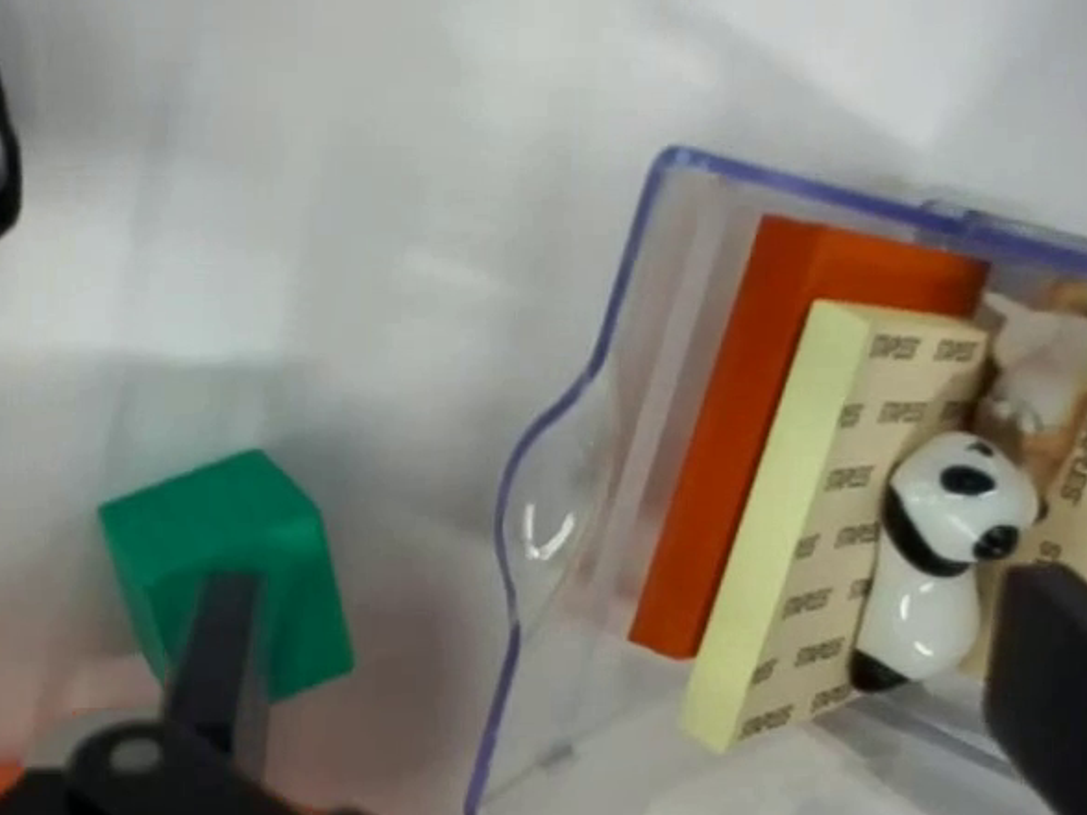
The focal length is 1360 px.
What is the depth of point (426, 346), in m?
0.24
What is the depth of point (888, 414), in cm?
23.3
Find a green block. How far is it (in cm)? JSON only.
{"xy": [228, 516], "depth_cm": 21.2}
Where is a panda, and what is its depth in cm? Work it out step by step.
Location: (958, 507)
Edges: (862, 690), (992, 447)
Size in the image = sqrt((992 - 862)^2 + (690 - 447)^2) = 276 px
Actual size ≈ 5.4 cm
Depth = focal length * actual size / size in the image = 1360 * 5.4 / 276 = 26.6 cm
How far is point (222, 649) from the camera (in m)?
0.14
